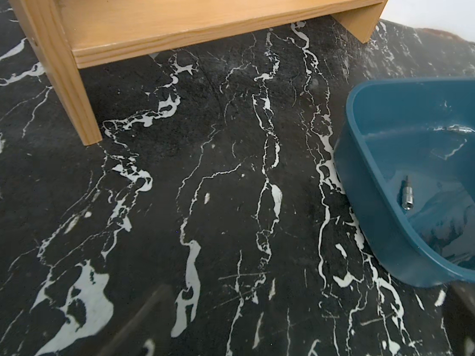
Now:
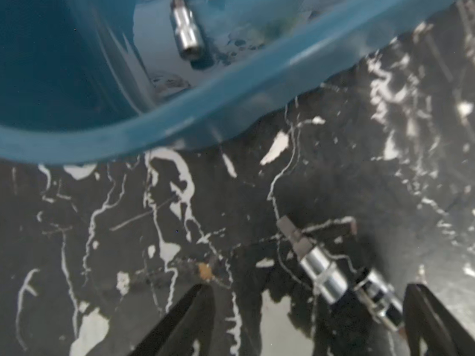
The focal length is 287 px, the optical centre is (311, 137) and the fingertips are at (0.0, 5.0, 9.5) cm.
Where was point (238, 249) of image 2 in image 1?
out of view
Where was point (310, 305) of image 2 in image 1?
out of view
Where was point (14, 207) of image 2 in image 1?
[305, 294]
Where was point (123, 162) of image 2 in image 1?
[365, 283]
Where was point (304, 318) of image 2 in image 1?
out of view
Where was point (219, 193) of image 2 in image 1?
[416, 317]
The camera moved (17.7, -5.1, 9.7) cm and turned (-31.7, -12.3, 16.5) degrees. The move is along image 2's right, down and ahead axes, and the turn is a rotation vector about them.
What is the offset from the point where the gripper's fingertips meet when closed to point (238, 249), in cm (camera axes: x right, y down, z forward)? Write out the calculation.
Match in image 1: out of view, so can't triangulate
Estimated depth ≈ 11.3 cm
Right of the camera ≈ -2.9 cm
Down from the camera ≈ 4.1 cm
From the fingertips = (right, down, depth) − fingertips = (-2.9, 4.1, 11.3) − (0.0, 5.0, 9.5) = (-2.9, -0.9, 1.8) cm
Between the fingers? no
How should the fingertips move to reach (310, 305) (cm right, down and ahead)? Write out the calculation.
Match in image 1: out of view, so can't triangulate
Estimated depth ≈ 10.9 cm
Right of the camera ≈ 0.0 cm
Down from the camera ≈ 6.0 cm
From the fingertips = (right, down, depth) − fingertips = (0.0, 6.0, 10.9) − (0.0, 5.0, 9.5) = (0.0, 1.0, 1.4) cm
Between the fingers? maybe
